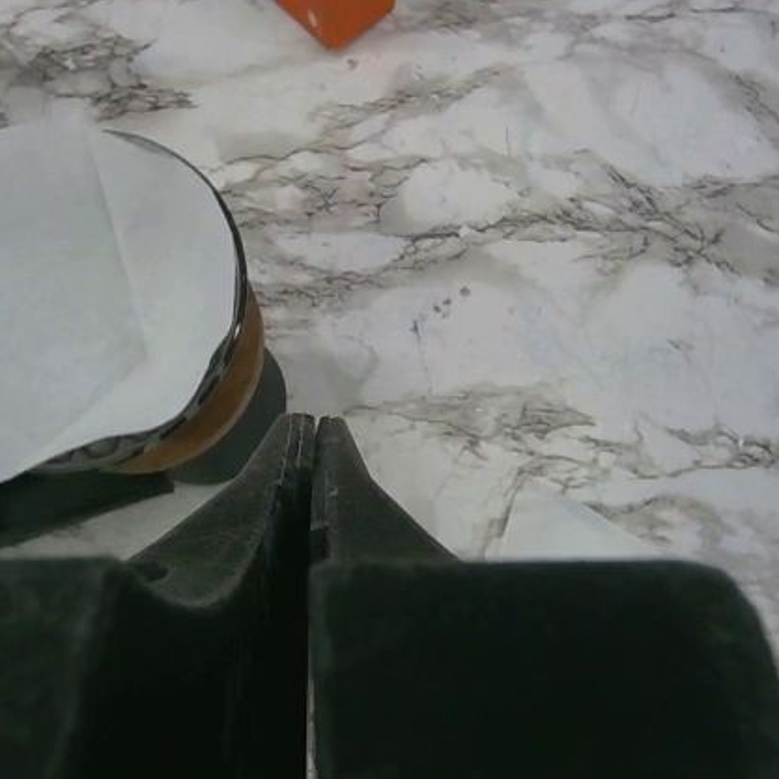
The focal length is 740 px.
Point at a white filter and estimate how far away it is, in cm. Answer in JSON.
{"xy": [53, 262], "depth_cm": 20.9}
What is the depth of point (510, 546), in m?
0.383
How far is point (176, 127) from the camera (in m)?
0.461
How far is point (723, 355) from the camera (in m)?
0.407
